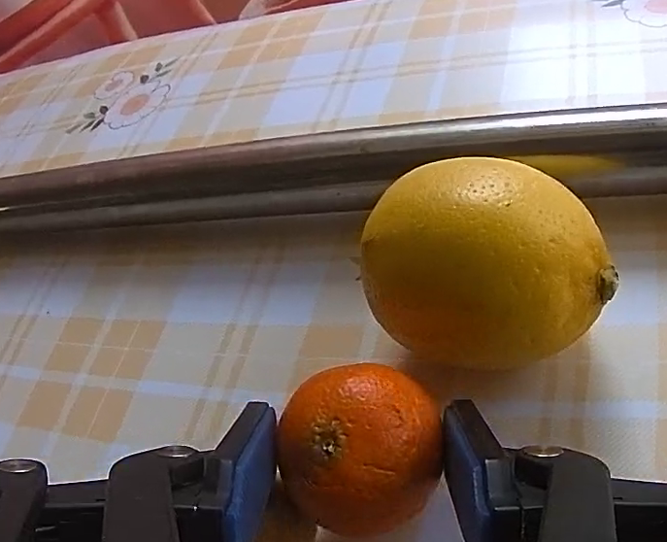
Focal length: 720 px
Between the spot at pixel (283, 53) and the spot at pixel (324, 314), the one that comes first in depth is the spot at pixel (324, 314).
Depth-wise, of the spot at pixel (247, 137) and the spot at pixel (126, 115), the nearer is the spot at pixel (247, 137).
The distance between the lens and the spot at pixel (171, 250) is 27.6 centimetres.
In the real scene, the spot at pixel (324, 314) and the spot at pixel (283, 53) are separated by 17.6 centimetres, point to point.
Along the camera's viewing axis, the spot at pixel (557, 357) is 18.8 centimetres out.
